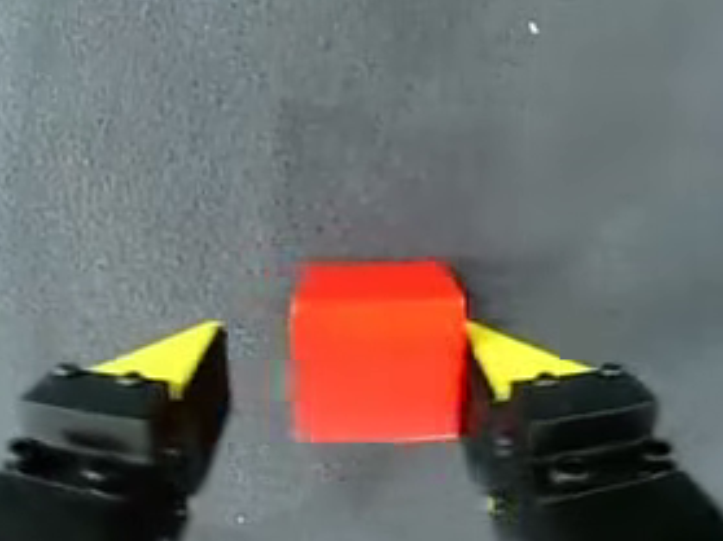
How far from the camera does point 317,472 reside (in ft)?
0.437

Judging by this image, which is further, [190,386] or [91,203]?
[91,203]

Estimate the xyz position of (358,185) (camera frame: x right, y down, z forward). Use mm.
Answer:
(-1, -18, 117)

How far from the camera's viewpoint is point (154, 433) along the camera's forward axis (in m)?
0.072

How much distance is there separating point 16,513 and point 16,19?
4.65 inches

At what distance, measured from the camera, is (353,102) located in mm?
113

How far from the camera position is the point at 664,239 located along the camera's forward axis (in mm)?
118

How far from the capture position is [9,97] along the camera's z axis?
115 mm

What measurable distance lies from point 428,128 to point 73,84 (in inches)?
3.35

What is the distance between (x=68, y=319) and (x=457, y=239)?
9.8cm

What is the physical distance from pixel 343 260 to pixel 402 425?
0.041m

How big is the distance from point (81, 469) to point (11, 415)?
3.68 inches

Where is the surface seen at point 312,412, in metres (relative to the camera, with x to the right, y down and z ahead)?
(-0.009, 0.026, 0.097)

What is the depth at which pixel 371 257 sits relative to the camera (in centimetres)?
12.0

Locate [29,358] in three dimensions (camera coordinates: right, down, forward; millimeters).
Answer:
(-90, 29, 131)

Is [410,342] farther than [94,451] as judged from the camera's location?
Yes

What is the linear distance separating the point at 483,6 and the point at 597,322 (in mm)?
78

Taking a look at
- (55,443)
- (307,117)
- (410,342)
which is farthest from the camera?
(307,117)

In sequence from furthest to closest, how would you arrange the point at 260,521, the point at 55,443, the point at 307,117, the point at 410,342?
the point at 260,521, the point at 307,117, the point at 410,342, the point at 55,443

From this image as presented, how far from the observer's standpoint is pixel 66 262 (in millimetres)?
124

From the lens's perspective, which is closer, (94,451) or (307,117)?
(94,451)

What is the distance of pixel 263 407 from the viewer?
13.0cm

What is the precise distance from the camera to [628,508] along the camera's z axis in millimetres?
61
